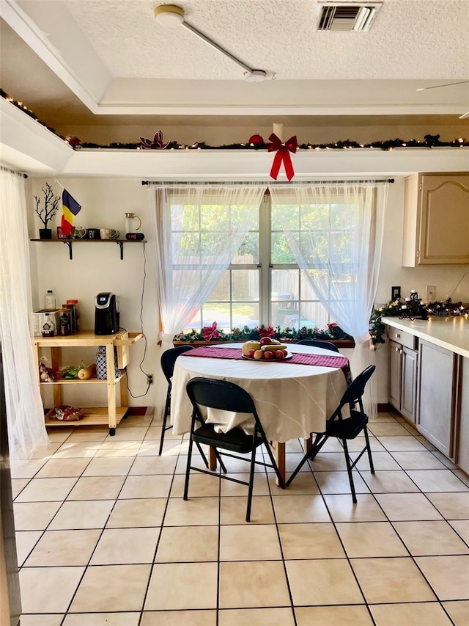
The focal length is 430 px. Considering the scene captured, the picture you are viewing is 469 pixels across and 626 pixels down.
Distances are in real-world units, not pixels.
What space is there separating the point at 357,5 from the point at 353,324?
2.63 meters

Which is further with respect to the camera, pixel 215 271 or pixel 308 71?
pixel 215 271

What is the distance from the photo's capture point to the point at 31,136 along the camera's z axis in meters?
2.96

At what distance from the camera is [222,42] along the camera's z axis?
8.27 feet

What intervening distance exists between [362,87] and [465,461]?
273cm

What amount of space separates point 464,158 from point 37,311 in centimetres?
407

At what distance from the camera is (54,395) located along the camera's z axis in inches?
161

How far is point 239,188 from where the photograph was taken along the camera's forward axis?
3979 mm

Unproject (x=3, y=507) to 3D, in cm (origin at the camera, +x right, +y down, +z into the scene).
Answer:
(-68, 57, 126)

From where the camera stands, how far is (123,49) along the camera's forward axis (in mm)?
2619

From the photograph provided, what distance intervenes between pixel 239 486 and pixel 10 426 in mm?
1838

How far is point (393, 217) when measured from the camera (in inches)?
162

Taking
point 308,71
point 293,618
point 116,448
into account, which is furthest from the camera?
point 116,448

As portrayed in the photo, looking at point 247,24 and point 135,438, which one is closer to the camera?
point 247,24

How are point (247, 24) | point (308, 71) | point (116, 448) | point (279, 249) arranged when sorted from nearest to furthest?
point (247, 24) → point (308, 71) → point (116, 448) → point (279, 249)

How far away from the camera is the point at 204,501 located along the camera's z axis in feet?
8.87

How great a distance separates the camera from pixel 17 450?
344 centimetres

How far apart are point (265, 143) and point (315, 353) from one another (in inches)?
73.1

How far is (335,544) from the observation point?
2293 millimetres

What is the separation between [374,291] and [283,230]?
3.43ft

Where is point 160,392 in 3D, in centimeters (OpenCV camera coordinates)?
(-72, 77, 416)

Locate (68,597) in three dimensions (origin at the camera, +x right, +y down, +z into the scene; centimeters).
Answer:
(-76, 129, 196)
